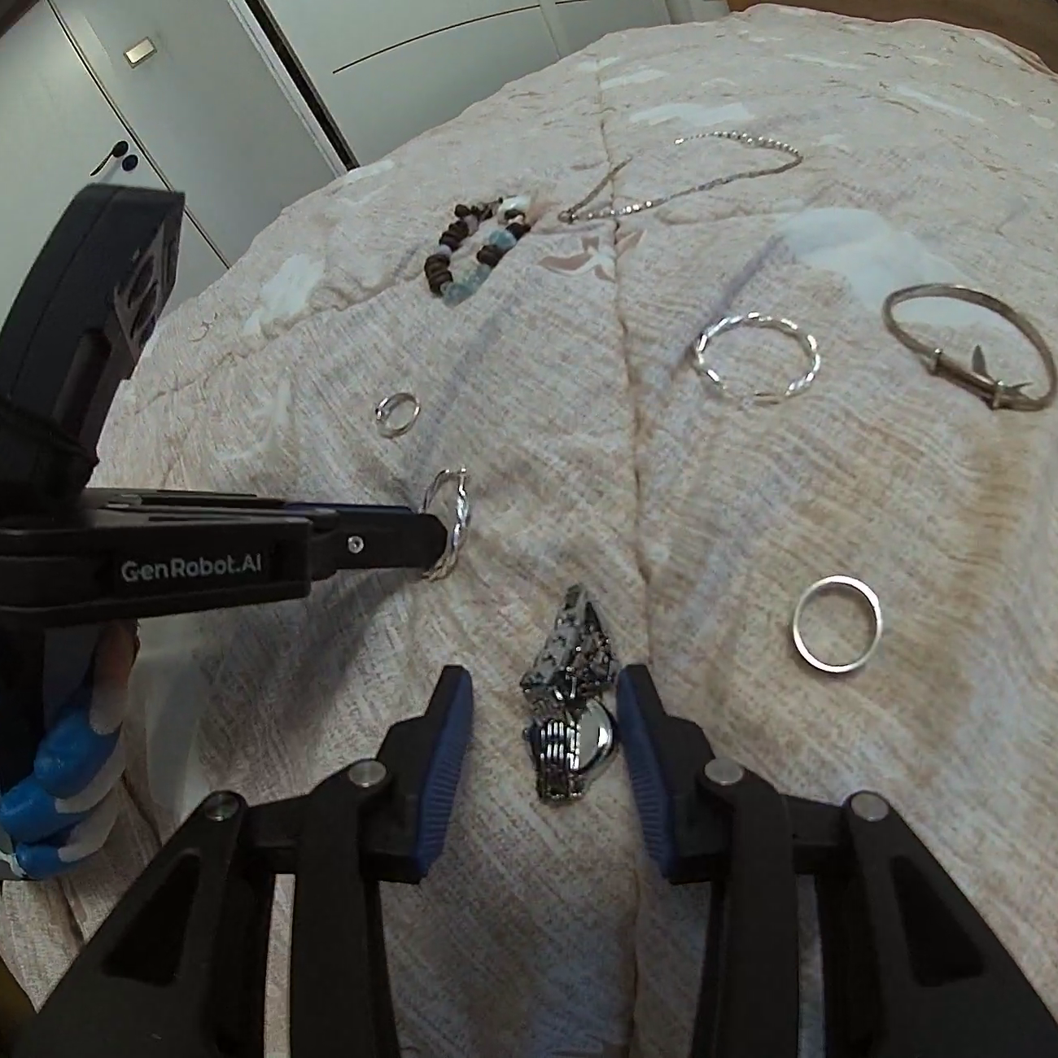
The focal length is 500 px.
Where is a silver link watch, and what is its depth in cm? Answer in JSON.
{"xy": [572, 699], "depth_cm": 10.9}
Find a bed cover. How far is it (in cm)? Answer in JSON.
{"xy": [959, 530], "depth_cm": 8.6}
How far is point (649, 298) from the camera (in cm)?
15.2
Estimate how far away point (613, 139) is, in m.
0.26
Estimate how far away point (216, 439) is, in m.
0.23
